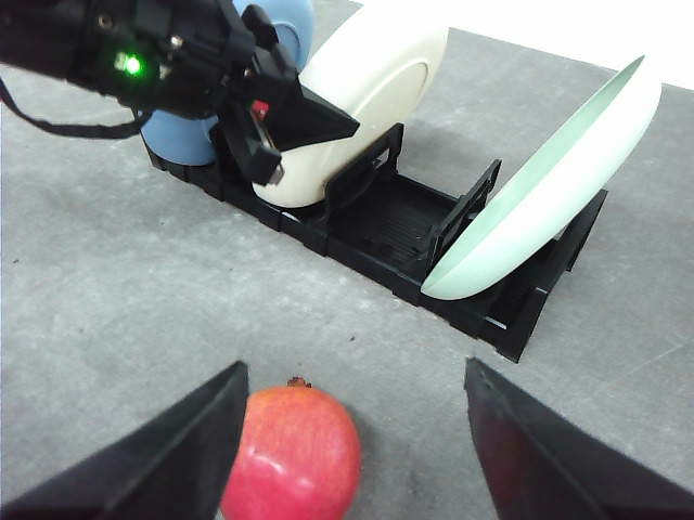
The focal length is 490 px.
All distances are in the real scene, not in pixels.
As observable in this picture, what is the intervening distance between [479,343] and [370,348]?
8.1 centimetres

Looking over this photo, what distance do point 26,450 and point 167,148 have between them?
24.8 cm

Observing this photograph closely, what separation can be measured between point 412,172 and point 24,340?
0.363m

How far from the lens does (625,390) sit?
0.336 metres

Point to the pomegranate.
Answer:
(295, 456)

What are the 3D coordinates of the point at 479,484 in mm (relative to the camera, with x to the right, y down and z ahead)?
(74, 136, 296)

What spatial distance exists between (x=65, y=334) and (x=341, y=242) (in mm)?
219

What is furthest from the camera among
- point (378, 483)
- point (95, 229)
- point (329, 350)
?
point (95, 229)

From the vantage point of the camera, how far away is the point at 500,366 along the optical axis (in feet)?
1.146

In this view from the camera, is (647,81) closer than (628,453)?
Yes

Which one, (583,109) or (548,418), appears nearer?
(548,418)

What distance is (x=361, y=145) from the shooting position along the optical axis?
37.9 cm

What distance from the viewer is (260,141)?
0.256m

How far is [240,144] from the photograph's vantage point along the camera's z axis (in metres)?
0.264

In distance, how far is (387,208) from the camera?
0.451 m

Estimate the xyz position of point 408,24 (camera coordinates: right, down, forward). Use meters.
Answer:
(0.033, -0.149, 0.313)

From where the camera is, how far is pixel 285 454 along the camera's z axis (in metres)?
0.237

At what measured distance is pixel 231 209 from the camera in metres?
0.461
